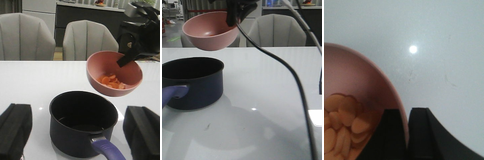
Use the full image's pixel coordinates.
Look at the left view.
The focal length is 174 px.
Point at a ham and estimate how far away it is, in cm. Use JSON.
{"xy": [111, 81], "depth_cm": 43.8}
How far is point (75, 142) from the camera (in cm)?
37.9
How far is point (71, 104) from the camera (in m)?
0.520
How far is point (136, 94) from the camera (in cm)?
71.9
